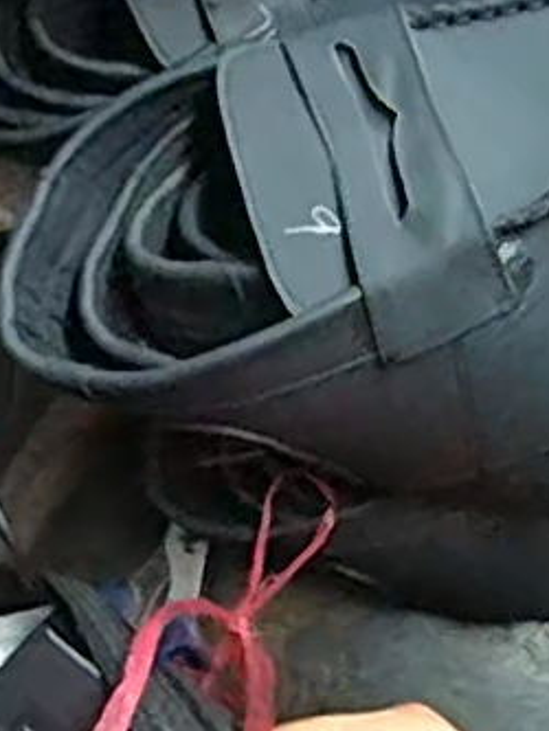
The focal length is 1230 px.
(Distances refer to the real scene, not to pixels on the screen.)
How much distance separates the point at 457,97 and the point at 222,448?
160 mm

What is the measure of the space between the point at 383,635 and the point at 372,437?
17.4cm

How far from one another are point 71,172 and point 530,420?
0.161 meters

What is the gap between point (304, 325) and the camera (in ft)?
1.106

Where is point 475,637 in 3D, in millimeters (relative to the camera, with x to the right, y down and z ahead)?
(84, 113, 512)

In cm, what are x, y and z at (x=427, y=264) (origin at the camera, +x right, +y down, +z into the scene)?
(4.2, -2.8, 33.3)

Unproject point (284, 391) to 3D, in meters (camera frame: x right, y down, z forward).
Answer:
(0.003, 0.007, 0.351)

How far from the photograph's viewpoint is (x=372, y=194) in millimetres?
341

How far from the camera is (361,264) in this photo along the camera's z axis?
33.5 cm

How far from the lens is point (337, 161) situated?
349 millimetres

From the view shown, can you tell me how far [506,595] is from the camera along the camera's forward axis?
46.7 centimetres

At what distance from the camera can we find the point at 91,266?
0.395 m

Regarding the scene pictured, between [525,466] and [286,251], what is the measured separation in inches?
3.87

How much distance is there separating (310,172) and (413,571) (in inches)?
6.97

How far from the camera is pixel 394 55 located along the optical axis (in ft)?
1.160

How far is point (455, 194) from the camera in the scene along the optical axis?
0.334m

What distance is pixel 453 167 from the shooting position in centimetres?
33.7
